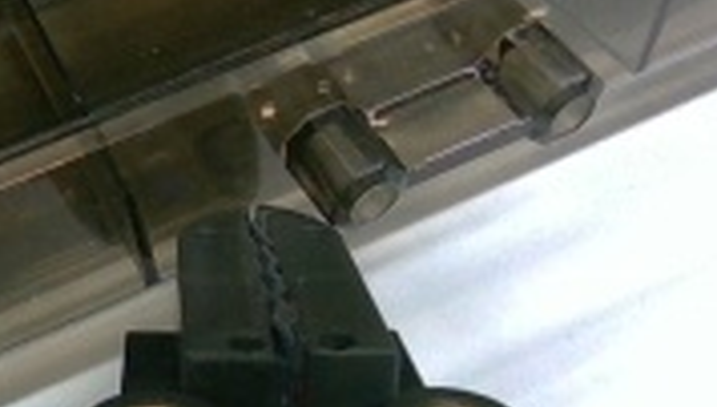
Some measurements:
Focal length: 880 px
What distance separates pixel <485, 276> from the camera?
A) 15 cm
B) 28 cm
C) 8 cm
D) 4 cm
A) 15 cm
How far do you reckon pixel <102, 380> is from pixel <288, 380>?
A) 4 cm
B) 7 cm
B) 7 cm
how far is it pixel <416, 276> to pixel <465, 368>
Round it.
2 cm
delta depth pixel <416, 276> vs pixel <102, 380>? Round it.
2 cm
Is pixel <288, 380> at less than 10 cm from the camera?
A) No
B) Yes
B) Yes
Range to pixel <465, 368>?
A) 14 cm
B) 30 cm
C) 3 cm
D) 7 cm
A) 14 cm
